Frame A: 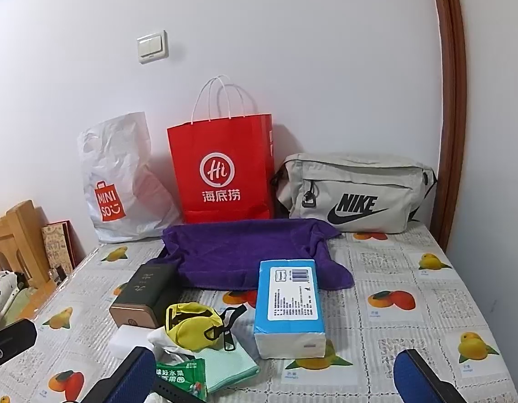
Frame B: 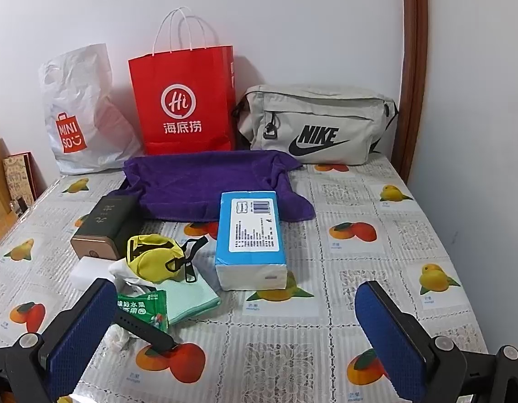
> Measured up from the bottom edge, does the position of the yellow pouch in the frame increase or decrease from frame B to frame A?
decrease
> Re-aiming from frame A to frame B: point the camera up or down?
down
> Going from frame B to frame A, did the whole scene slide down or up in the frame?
down
